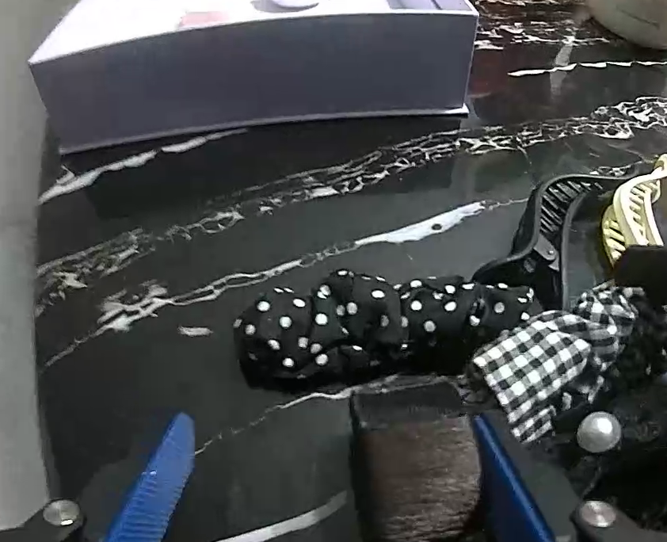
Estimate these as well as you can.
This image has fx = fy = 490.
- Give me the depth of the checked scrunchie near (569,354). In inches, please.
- Roughly 4.9 inches.
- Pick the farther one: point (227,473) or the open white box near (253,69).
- The open white box near (253,69) is the farther one.
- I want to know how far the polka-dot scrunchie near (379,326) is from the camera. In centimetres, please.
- Looks like 14.0 centimetres.
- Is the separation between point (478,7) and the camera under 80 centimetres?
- yes
